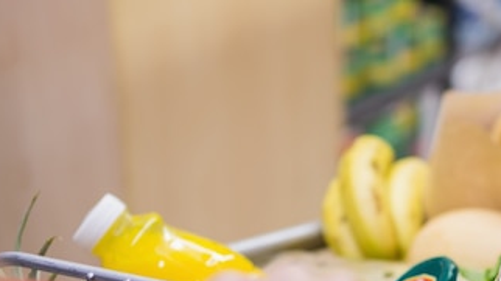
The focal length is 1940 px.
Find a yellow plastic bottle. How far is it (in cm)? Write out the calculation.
Position in the image: (153, 246)
Edge pixels: (80, 224), (259, 272)
Apparent size = √((259 − 80)² + (272 − 224)²) = 185 px
Actual size ≈ 15.4 cm
Distance = focal length × actual size ÷ apparent size = 1940 × 15.4 ÷ 185 = 161.5 cm
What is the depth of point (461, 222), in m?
1.852
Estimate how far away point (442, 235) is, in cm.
185.0
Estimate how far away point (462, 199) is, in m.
1.911
